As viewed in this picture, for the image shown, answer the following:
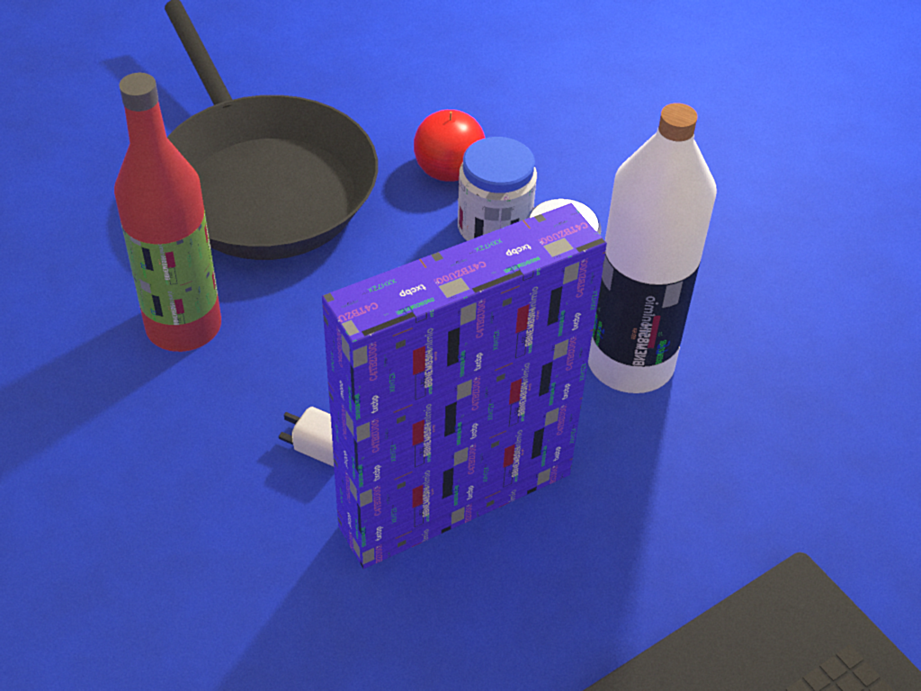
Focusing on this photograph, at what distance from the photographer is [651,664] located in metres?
1.107

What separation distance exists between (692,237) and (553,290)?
0.195m

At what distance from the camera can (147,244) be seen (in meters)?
1.211

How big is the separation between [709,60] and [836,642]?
79.8 centimetres

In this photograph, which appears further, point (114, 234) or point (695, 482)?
point (114, 234)

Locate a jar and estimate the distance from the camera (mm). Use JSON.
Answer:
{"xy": [495, 185], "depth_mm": 1355}

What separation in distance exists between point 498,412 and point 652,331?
0.693ft

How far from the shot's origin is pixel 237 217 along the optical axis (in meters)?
1.443

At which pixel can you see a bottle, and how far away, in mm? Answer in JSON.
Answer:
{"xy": [165, 228], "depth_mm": 1197}

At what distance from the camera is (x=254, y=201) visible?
145.9 centimetres

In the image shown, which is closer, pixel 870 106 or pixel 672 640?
pixel 672 640

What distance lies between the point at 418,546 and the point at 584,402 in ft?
0.747

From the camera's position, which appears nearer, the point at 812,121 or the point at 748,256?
the point at 748,256

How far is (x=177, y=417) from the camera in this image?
127.2 centimetres

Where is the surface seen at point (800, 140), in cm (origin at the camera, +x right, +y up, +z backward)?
(39.4, 23.8, -155.9)

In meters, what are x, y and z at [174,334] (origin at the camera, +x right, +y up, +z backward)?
(-0.277, 0.011, -1.304)

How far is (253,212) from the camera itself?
1448mm

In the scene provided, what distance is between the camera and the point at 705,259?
142.9cm

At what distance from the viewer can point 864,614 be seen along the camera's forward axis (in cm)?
114.3
